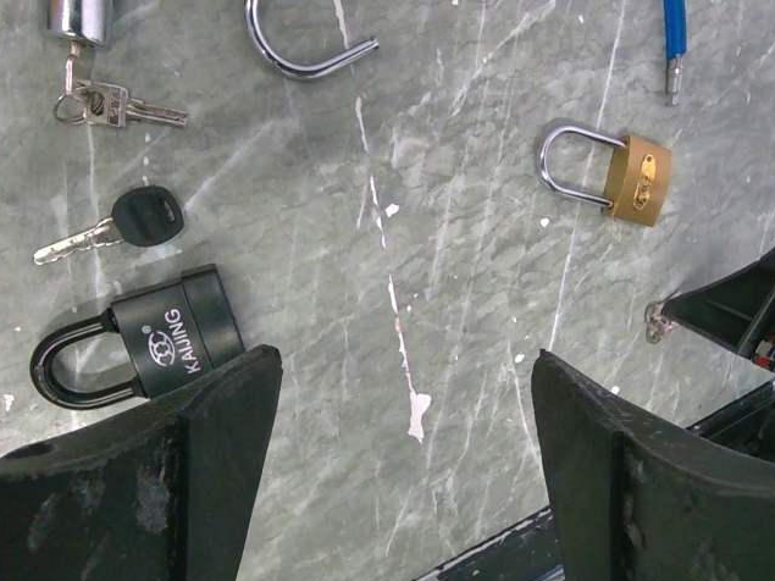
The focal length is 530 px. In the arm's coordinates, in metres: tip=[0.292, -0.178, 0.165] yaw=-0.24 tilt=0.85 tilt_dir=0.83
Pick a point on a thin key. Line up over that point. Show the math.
Thin key: at (114, 109)
Going straight down, the gripper lands at: (279, 285)
Error right in the image ≈ -0.071 m
Error up in the image ≈ 0.084 m
Image right, in the arm's axes = (cos(yaw), sin(yaw)) = (cos(-0.24), sin(-0.24)) = (0.971, -0.238)
Image up, in the arm's axes = (-sin(yaw), cos(yaw)) = (0.238, 0.971)
Move = error right × image right + error up × image up = -0.071 × (0.971, -0.238) + 0.084 × (0.238, 0.971) = (-0.049, 0.098) m
Target = tip + move = (0.292, -0.178) + (-0.049, 0.098) = (0.243, -0.080) m
Distance to move = √((-0.049)² + 0.098²) = 0.110 m
Lined up before moving (within 0.02 m)? 0.110 ≥ 0.02, so no
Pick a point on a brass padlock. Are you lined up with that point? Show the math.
Brass padlock: at (631, 202)
Going straight down, the gripper lands at: (279, 285)
Error right in the image ≈ 0.241 m
Error up in the image ≈ 0.047 m
Image right, in the arm's axes = (cos(yaw), sin(yaw)) = (cos(-0.24), sin(-0.24)) = (0.971, -0.238)
Image up, in the arm's axes = (-sin(yaw), cos(yaw)) = (0.238, 0.971)
Move = error right × image right + error up × image up = 0.241 × (0.971, -0.238) + 0.047 × (0.238, 0.971) = (0.245, -0.012) m
Target = tip + move = (0.292, -0.178) + (0.245, -0.012) = (0.537, -0.190) m
Distance to move = √(0.245² + (-0.012)²) = 0.245 m
Lined up (within 0.02 m)? 0.245 ≥ 0.02, so no
